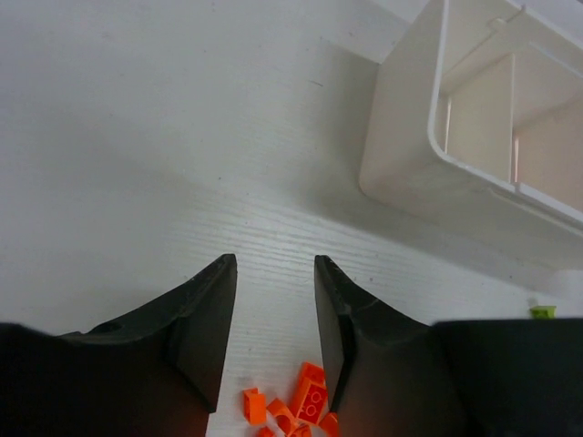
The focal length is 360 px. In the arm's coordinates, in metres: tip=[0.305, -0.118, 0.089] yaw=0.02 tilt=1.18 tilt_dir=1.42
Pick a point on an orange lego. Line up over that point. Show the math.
Orange lego: at (253, 400)
Going straight down, the gripper lands at: (235, 281)
Error right in the image ≈ 0.011 m
Error up in the image ≈ -0.068 m
Image right, in the arm's axes = (cos(yaw), sin(yaw)) = (cos(0.02), sin(0.02)) = (1.000, 0.020)
Image up, in the arm's axes = (-sin(yaw), cos(yaw)) = (-0.020, 1.000)
Move = error right × image right + error up × image up = 0.011 × (1.000, 0.020) + (-0.068) × (-0.020, 1.000) = (0.012, -0.068) m
New position = tip + move = (0.305, -0.118) + (0.012, -0.068) = (0.317, -0.186) m
Length of the move = √(0.012² + (-0.068)²) = 0.069 m
Lined up already (within 0.02 m)? 0.069 ≥ 0.02, so no
